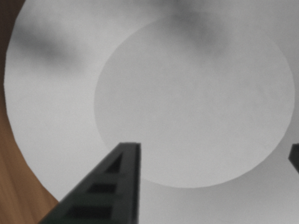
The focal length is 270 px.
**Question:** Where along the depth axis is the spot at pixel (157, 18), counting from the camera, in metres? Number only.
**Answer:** 0.097

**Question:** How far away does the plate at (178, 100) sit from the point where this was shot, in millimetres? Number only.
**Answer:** 112

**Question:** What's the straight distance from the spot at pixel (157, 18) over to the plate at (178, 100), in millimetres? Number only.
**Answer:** 33

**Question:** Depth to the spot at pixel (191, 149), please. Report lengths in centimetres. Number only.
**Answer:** 12.3

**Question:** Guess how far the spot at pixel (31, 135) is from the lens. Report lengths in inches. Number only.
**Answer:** 4.4

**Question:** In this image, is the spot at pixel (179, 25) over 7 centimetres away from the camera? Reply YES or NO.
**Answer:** YES

